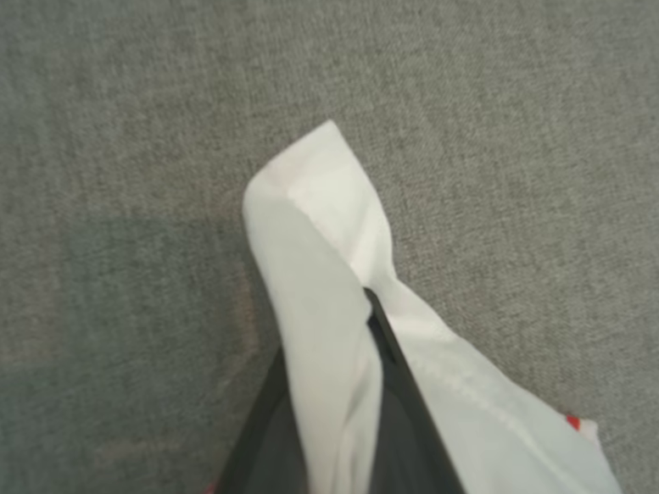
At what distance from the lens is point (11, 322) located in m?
0.083

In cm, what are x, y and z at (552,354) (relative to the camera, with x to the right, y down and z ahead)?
(5.5, 2.7, 10.3)

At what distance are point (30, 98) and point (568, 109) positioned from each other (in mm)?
129

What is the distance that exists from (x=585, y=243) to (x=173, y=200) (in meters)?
0.102

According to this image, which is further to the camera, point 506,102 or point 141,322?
point 506,102

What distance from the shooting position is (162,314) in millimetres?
87

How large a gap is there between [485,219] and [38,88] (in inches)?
4.11

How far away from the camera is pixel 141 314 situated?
86 mm

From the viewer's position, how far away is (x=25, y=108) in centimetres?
8.7

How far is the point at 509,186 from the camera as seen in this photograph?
10.6 cm

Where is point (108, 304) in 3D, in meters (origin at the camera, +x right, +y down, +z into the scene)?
(-0.046, 0.012, 0.086)

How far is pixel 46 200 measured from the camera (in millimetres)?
86

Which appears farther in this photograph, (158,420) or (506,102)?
(506,102)

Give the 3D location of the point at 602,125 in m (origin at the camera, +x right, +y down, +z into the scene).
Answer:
(0.074, -0.033, 0.115)

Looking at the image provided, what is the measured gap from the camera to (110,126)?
0.089 m

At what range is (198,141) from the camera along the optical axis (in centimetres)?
9.2

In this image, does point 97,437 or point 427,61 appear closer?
point 97,437

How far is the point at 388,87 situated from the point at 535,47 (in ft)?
0.145

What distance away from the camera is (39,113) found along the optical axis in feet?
0.285

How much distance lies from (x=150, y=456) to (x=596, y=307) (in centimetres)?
11.2
